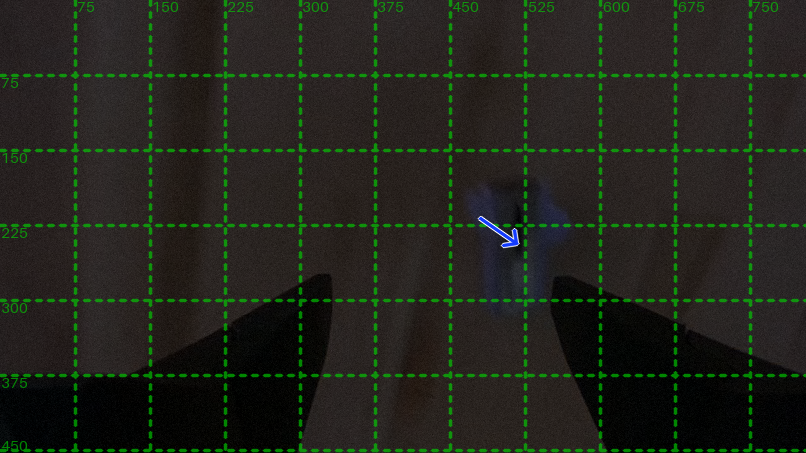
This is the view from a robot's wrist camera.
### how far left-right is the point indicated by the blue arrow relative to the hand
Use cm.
3.2cm to the right

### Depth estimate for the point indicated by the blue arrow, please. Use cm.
15.8cm

